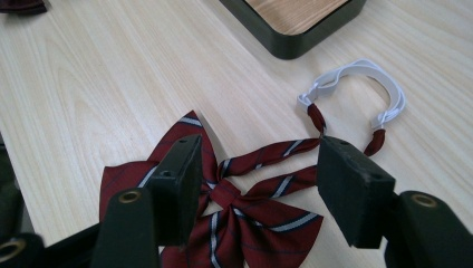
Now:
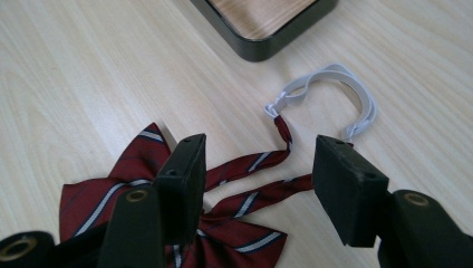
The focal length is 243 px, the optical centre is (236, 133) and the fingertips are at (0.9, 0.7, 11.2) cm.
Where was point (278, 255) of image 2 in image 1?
[314, 236]
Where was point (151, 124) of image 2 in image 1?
[190, 112]
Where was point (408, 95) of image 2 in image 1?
[434, 89]
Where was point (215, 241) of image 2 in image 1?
[252, 221]
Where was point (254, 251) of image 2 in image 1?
[290, 231]
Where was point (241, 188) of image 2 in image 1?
[276, 171]
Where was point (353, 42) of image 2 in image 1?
[377, 43]
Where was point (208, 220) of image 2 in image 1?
[245, 199]
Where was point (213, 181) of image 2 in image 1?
[249, 165]
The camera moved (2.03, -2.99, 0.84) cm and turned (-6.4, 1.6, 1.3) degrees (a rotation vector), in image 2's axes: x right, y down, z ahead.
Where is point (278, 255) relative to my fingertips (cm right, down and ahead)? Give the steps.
In image 1: (314, 236)
Lens distortion: small
With the camera's turn undone = (314, 236) rotated by (6.4, -1.6, -1.3) degrees = (306, 203)
Shift in y = 203 - 255 = -52 px
Pixels from centre = 203 - 133 = 70 px
Depth = (focal length × move down - pixels from centre × move ahead) / shift = (243 × (-2.99) - 70 × 0.84) / (-52) = (-726.57 - 58.8) / (-52) = -785.37 / (-52) = 15.1 cm
Right of the camera = (x - centre x) × depth / focal length = (278 - 236) × 15.1 / 243 = 2.6 cm
Down from the camera = (y - centre y) × depth / focal length = (255 - 133) × 15.1 / 243 = 7.6 cm
From the fingertips = (right, down, depth) - fingertips = (2.6, 7.6, 15.1) - (0.9, 0.7, 11.2) = (1.7, 6.9, 3.9) cm
Between the fingers? no
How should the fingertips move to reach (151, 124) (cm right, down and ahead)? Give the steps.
In image 1: (190, 112)
Lens distortion: small
With the camera's turn undone = (190, 112) rotated by (6.4, -1.6, -1.3) degrees = (181, 85)
Shift in y = 85 - 124 = -39 px
Pixels from centre = 85 - 133 = -48 px
Depth = (focal length × move down - pixels from centre × move ahead) / shift = (243 × (-2.99) - (-48) × 0.84) / (-39) = (-726.57 - (-40.32)) / (-39) = -686.25 / (-39) = 17.6 cm
Right of the camera = (x - centre x) × depth / focal length = (151 - 236) × 17.6 / 243 = -6.2 cm
Down from the camera = (y - centre y) × depth / focal length = (124 - 133) × 17.6 / 243 = -0.7 cm
From the fingertips = (right, down, depth) - fingertips = (-6.2, -0.7, 17.6) - (0.9, 0.7, 11.2) = (-7.1, -1.4, 6.4) cm
Between the fingers? no
